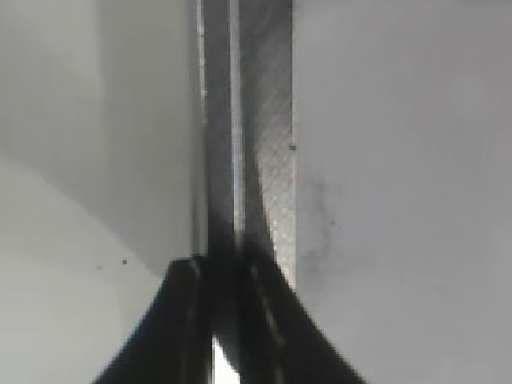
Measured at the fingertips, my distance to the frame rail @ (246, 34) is 5 centimeters.
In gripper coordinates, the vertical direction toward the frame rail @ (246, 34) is up.
